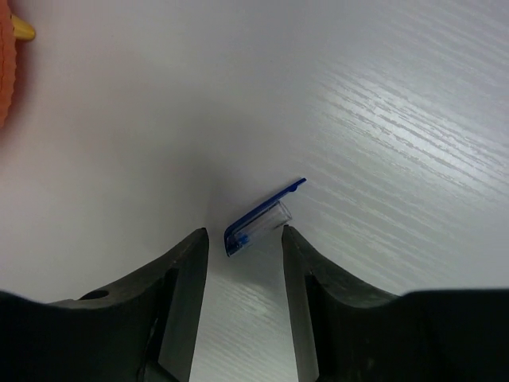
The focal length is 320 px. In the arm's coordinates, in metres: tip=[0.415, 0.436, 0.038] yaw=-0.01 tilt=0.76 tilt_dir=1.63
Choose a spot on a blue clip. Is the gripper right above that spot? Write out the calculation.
Blue clip: at (232, 246)
Spot straight below the gripper: (245, 232)
Error right in the image ≈ -0.007 m
Error up in the image ≈ -0.007 m
Image right, in the arm's axes = (cos(yaw), sin(yaw)) = (cos(-0.01), sin(-0.01)) = (1.000, -0.010)
Image up, in the arm's axes = (-sin(yaw), cos(yaw)) = (0.010, 1.000)
Move = error right · image right + error up · image up = -0.007 · (1.000, -0.010) + (-0.007) · (0.010, 1.000) = (-0.007, -0.007) m
Target = tip + move = (0.415, 0.436) + (-0.007, -0.007) = (0.408, 0.429) m
Length of the move = √((-0.007)² + (-0.007)²) = 0.010 m
Lined up (within 0.02 m)? 0.010 < 0.02, so yes
